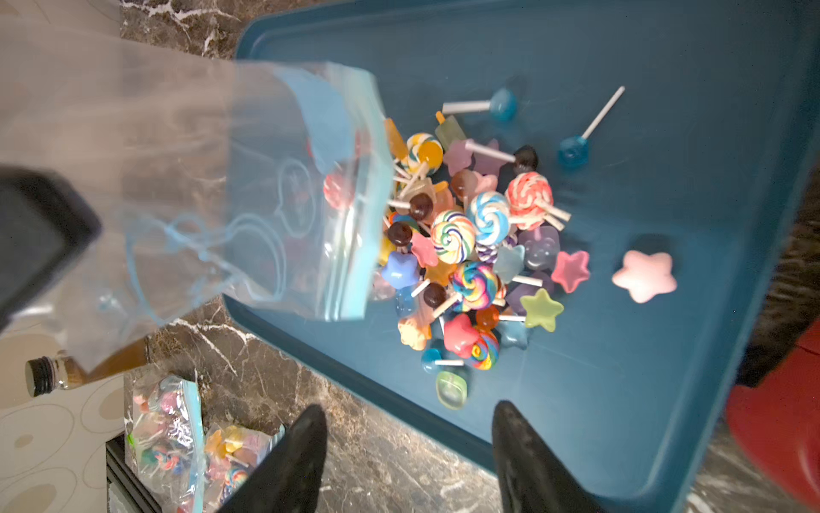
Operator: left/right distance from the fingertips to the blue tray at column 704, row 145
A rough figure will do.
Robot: 13 cm to the right.
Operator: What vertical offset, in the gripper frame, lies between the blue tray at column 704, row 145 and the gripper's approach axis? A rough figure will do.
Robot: 7 cm up.
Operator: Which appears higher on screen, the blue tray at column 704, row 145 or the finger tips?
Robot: The blue tray at column 704, row 145.
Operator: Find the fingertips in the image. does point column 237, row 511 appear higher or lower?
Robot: Lower.
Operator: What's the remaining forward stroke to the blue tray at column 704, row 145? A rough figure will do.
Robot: 8 cm.
